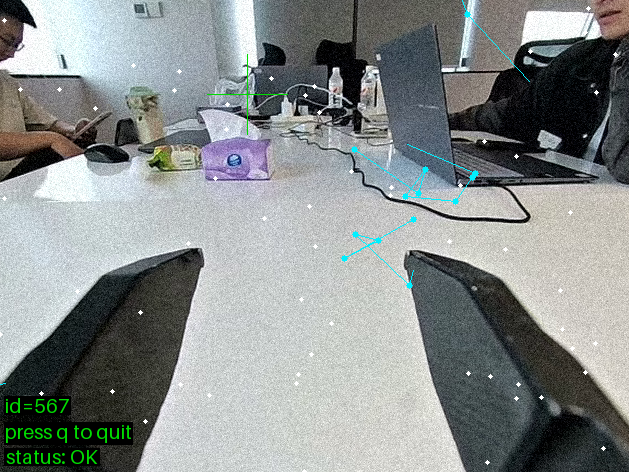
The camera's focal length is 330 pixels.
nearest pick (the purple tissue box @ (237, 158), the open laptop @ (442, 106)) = The open laptop.
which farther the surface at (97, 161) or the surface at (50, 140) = The surface at (50, 140).
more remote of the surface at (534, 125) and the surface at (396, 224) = The surface at (534, 125).
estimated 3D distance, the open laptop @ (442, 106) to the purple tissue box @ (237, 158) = 13.3 in.
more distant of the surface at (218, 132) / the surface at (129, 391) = The surface at (218, 132).
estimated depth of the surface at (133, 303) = 2.6 in.
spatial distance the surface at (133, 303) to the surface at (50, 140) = 46.2 in.
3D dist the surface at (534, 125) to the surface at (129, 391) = 41.1 in.
